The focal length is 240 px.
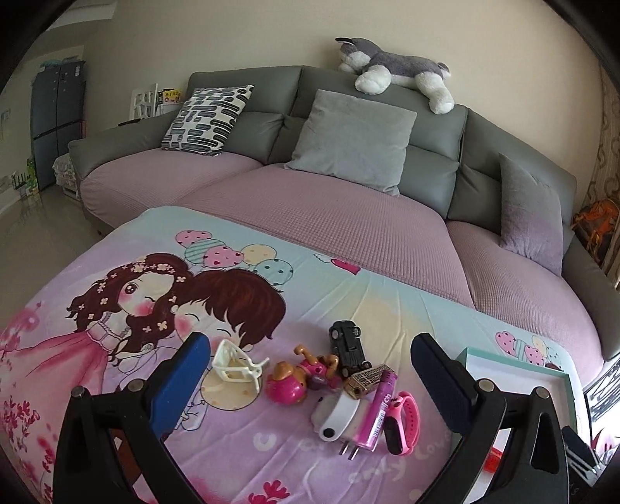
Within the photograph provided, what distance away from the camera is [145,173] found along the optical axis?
26.37 inches

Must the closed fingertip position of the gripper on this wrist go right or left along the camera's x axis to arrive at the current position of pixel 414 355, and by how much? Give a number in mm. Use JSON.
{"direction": "right", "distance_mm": 51}

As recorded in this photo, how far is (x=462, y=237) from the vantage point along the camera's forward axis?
693mm

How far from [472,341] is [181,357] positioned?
1.273ft

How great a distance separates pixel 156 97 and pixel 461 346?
201.2 centimetres

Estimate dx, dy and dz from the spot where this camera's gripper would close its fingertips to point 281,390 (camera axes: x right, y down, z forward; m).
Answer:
(-0.025, 0.076, 0.064)

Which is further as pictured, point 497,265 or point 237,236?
point 497,265

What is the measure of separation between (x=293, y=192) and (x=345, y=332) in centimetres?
46.6

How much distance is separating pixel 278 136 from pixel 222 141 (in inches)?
9.85

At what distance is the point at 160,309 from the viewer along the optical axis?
0.853 ft

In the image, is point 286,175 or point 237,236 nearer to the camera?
point 237,236

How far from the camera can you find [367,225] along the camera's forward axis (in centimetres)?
54.2

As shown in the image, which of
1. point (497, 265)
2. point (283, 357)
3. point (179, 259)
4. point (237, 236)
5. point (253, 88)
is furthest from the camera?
point (253, 88)

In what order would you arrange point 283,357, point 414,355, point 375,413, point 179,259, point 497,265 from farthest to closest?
point 497,265
point 179,259
point 283,357
point 375,413
point 414,355

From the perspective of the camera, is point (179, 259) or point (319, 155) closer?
point (179, 259)

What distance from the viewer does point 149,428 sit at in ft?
0.14

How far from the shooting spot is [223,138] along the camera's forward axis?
0.88 metres

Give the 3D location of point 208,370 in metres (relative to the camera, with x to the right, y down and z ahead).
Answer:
(-0.109, 0.112, 0.225)

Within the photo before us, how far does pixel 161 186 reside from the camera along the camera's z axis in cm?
60.9

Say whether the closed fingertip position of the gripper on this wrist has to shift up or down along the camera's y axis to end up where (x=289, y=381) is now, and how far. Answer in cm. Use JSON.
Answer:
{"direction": "down", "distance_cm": 6.9}

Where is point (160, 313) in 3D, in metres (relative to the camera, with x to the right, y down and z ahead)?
(-0.189, 0.059, 0.256)

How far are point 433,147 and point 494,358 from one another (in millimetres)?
870

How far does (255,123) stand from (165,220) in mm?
750

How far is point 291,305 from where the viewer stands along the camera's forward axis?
30.9 centimetres

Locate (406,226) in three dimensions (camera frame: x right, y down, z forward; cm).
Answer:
(25.9, -10.9, 59.0)

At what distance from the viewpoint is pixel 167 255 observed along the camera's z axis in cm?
33.5

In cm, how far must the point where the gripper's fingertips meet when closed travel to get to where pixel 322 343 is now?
15.4
